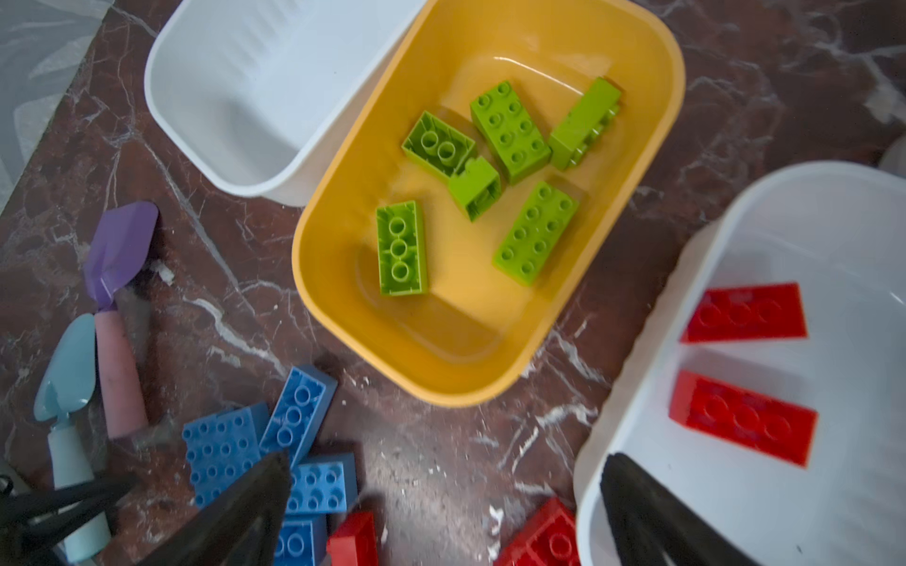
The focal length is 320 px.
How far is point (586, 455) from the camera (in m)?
0.198
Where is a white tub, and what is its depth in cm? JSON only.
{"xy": [262, 73], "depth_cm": 29.8}
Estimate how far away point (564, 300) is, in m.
0.173
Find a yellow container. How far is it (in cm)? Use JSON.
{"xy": [454, 340], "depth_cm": 24.3}
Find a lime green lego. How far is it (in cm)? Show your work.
Pixel: (549, 209)
Endpoints: (510, 275), (560, 191)
Size in pixels = √((560 - 510)² + (275 - 191)²) = 98 px
Physical size ≈ 6.5 cm
Distance = focal length · physical size / size in pixels = 320 · 6.5 / 98 = 21.2 cm
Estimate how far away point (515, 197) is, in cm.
24.5
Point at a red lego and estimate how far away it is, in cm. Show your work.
Pixel: (734, 413)
Endpoints: (735, 442), (751, 391)
Size in pixels = √((751 - 735)² + (442 - 391)²) = 53 px
Physical size ≈ 3.0 cm
Distance = focal length · physical size / size in pixels = 320 · 3.0 / 53 = 18.1 cm
